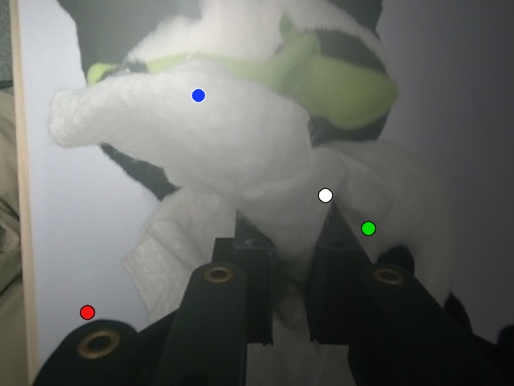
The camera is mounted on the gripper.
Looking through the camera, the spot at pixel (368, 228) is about 9.6 cm away.
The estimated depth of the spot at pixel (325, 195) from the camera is 8.0 cm.
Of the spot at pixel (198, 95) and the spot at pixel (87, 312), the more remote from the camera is the spot at pixel (87, 312).
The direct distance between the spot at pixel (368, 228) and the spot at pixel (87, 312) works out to 16.2 cm.
